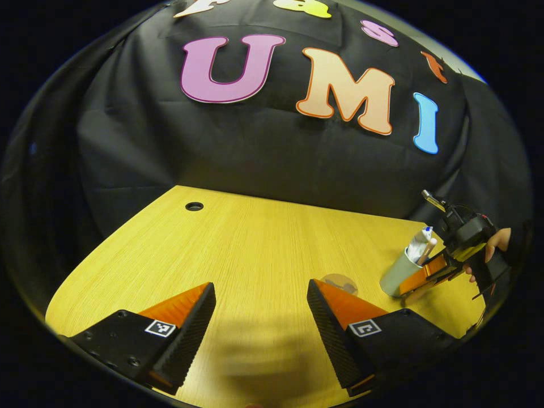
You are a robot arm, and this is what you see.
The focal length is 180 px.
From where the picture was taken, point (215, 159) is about 21.7 in away.
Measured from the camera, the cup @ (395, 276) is 11.0 in away.
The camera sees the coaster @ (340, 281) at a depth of 12.8 in.
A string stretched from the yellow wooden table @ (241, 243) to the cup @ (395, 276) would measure 13.7 in.
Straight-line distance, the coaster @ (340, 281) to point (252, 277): 7.2 in.
